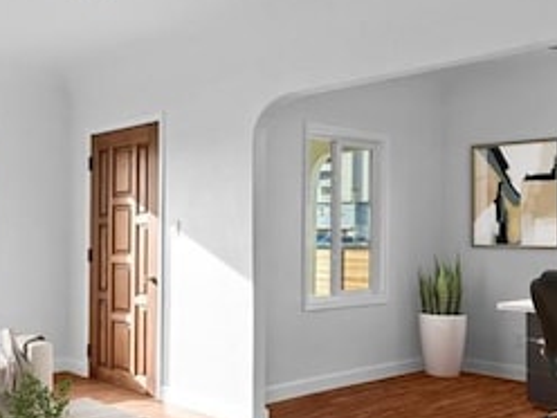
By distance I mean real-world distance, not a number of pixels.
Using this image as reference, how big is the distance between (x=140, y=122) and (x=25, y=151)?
125 cm

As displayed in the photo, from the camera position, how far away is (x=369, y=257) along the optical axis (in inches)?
250

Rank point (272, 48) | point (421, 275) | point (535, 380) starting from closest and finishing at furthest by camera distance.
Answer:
point (272, 48)
point (535, 380)
point (421, 275)

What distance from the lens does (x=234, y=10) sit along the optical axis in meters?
4.72

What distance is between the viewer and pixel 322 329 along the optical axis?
5.84 meters

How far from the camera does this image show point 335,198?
6.00 meters

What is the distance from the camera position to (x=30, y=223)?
20.4ft

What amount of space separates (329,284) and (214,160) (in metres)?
1.56

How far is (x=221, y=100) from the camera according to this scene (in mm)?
5025

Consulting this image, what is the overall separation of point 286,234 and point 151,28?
183 cm

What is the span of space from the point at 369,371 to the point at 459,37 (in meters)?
3.30

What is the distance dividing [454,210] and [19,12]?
416 cm

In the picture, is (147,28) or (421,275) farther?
(421,275)

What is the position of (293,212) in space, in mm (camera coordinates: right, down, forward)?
(90, 33, 5665)

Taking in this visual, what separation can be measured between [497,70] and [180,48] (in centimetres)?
286

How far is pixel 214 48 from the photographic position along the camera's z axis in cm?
505

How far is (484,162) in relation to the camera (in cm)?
676

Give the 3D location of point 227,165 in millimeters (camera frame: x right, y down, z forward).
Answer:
(-361, -293, 4975)

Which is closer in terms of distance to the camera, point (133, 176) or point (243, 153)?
point (243, 153)

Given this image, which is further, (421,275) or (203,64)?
(421,275)

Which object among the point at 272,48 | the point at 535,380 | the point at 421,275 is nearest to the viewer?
the point at 272,48

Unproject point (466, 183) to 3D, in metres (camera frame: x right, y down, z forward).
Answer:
(1.65, -0.22, 6.82)

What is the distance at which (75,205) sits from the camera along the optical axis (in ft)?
21.0
